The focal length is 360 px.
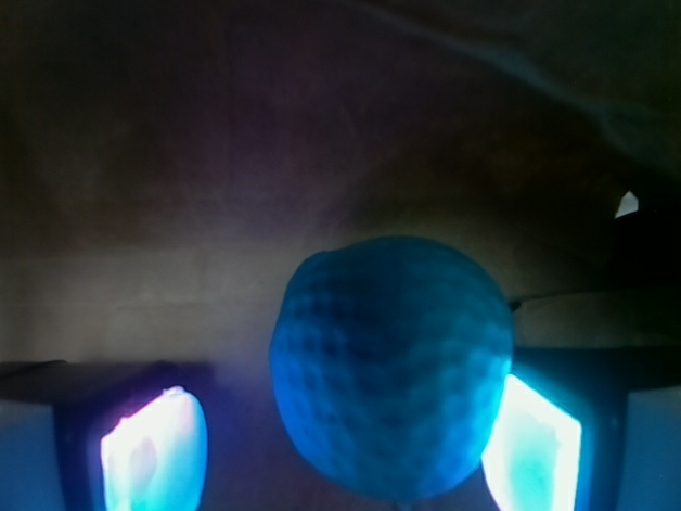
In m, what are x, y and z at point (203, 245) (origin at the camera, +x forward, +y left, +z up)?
(0.073, 0.028, 0.002)

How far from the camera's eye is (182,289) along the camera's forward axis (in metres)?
0.075

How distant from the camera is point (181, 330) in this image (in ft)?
0.244

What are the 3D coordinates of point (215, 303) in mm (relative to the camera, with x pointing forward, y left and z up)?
(76, 27, -10)

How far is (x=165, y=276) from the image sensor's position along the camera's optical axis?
2.90 inches

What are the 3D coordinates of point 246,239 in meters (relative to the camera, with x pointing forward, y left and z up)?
(0.073, 0.019, 0.003)

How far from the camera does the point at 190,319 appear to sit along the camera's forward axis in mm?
75

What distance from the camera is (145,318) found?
74mm

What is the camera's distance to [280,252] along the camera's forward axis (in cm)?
7.5

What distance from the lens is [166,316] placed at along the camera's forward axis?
0.074 meters

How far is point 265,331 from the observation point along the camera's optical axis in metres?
0.076

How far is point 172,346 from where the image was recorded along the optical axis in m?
0.074
